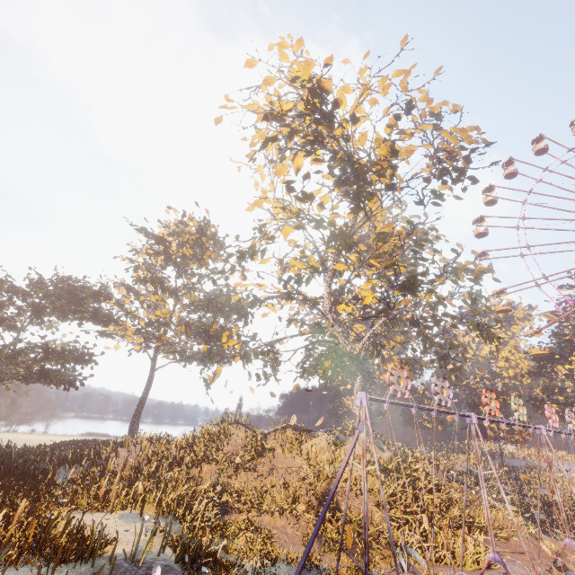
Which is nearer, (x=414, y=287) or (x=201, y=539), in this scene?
(x=201, y=539)

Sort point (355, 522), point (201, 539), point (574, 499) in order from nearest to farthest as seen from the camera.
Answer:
point (201, 539) → point (355, 522) → point (574, 499)

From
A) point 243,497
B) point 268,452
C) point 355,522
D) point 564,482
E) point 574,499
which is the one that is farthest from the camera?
point 564,482

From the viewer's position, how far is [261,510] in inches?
652

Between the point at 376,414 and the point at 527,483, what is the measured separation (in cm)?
2300

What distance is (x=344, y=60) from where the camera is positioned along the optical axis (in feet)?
59.6

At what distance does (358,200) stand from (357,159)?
4865mm

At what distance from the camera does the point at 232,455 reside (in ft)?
66.6

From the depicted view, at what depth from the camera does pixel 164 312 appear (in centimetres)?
3700

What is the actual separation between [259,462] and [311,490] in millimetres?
4750

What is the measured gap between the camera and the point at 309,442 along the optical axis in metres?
21.2

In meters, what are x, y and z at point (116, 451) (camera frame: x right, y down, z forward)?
(-11.54, 11.06, 19.39)

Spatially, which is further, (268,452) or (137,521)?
(268,452)

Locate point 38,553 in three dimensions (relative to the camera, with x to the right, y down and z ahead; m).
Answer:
(-6.87, 7.34, 7.93)

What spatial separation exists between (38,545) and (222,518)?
10.3 meters

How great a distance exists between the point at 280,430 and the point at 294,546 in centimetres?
930

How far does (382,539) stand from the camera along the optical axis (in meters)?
13.7

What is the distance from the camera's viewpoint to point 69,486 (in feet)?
47.3

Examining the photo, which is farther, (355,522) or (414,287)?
(414,287)

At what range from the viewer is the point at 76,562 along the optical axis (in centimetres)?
786

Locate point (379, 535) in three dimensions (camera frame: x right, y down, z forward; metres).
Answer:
(4.35, 11.68, 13.57)

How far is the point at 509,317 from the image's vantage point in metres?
69.0

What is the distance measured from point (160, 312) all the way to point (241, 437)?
2151 centimetres
